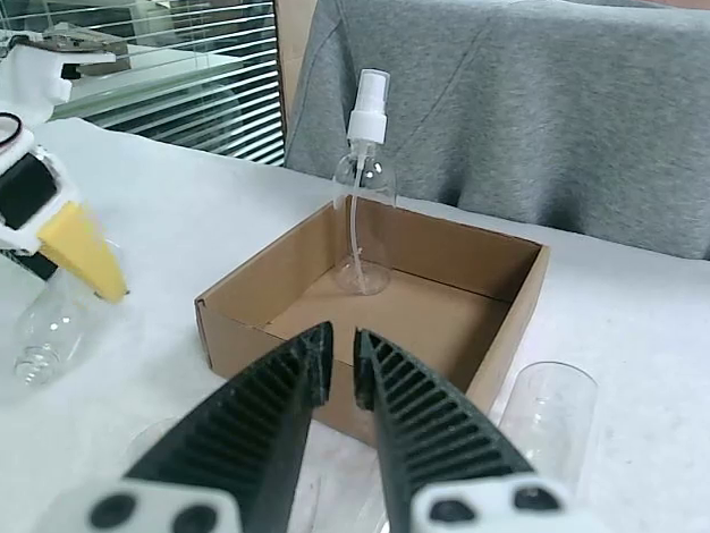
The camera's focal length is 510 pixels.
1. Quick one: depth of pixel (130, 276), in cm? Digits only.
39
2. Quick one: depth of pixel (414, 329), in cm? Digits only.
34
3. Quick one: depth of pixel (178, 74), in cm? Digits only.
96
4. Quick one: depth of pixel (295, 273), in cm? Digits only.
35
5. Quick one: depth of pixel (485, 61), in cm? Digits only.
42
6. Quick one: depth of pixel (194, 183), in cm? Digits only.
54
